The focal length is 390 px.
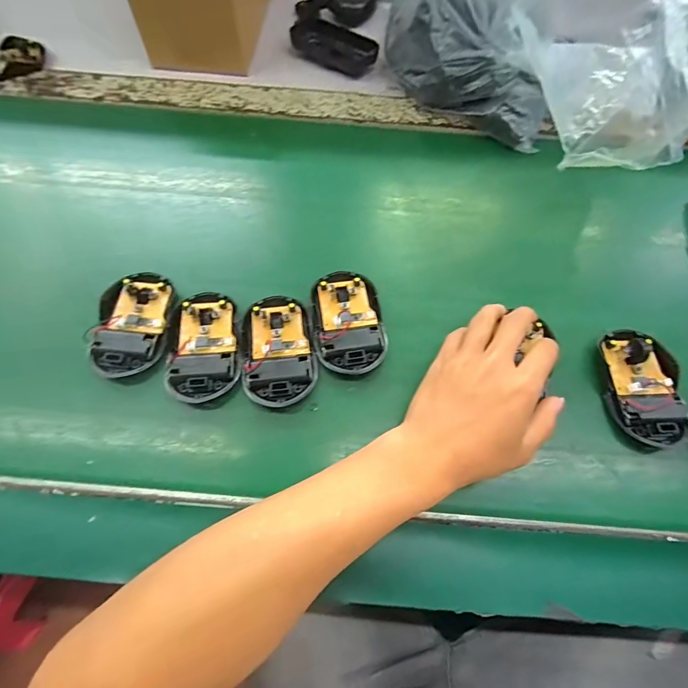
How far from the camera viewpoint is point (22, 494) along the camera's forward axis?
28.0 centimetres

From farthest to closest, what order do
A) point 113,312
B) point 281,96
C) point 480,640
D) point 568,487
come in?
point 281,96 > point 480,640 > point 113,312 > point 568,487

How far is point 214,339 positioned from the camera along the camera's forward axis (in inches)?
12.77

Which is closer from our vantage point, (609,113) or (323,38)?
(609,113)

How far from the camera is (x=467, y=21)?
382 mm

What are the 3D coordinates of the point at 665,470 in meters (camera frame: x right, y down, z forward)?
(0.241, 0.095, 0.295)

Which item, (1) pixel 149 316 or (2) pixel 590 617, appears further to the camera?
(1) pixel 149 316

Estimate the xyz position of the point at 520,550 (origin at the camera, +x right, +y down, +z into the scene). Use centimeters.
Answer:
(12.2, 14.3, 27.3)

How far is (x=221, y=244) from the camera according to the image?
0.381 meters

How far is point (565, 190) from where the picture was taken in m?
0.409

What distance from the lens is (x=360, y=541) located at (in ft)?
0.775

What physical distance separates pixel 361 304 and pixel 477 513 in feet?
0.614

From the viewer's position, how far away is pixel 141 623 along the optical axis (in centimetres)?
19.8

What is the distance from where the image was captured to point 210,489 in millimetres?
288

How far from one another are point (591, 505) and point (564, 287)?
206mm

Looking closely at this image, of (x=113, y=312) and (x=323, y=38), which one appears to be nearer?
(x=113, y=312)

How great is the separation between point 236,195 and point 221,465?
0.266 m

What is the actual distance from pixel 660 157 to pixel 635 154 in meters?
0.037

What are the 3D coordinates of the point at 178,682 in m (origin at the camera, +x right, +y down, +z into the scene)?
(-0.081, 0.165, 0.192)

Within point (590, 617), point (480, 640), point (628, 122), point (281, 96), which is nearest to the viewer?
point (590, 617)

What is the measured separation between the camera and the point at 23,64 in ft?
1.524

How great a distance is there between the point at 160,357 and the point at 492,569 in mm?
292

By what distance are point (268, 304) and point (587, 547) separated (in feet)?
0.985
